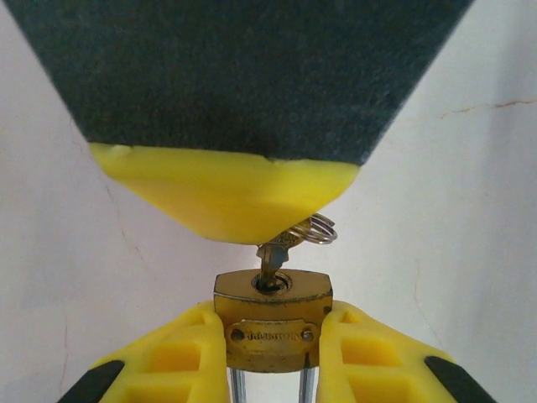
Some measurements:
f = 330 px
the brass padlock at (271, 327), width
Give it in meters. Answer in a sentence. Edge to edge, the brass padlock at (271, 327) spans 0.025 meters.
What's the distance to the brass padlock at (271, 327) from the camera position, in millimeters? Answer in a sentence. From the viewpoint of this photo, the brass padlock at (271, 327) is 79 millimeters away.
